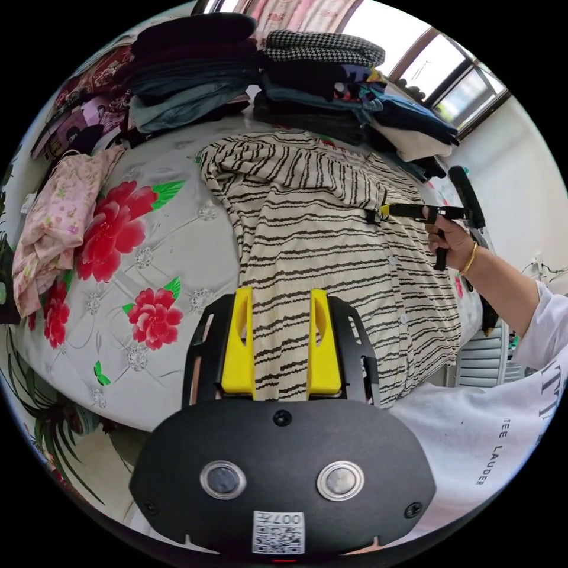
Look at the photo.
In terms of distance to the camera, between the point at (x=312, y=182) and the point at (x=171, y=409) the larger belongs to the point at (x=312, y=182).
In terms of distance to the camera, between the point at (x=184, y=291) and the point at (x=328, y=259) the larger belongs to the point at (x=328, y=259).
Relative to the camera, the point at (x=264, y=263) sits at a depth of 21.5 cm.
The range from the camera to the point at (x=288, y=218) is 23.1 cm.
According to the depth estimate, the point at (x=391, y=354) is 22.0 cm from the camera.
